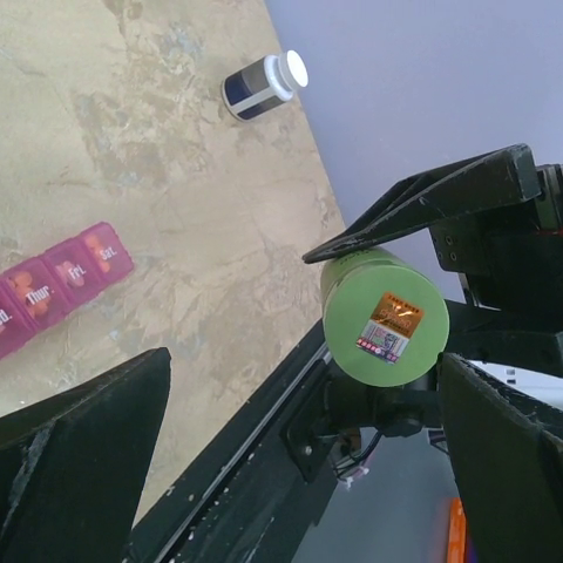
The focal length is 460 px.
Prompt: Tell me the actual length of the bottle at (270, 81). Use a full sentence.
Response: End to end, the bottle at (270, 81) spans about 96 mm.

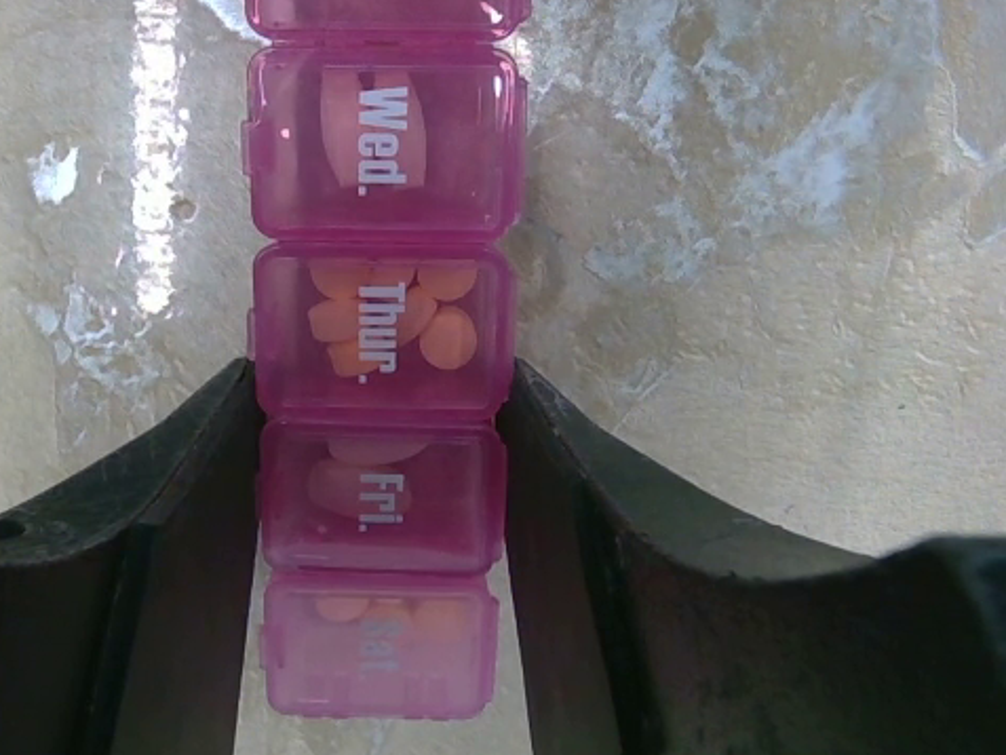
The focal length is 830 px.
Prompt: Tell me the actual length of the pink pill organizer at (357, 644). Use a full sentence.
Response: End to end, the pink pill organizer at (357, 644) spans about 40 mm.

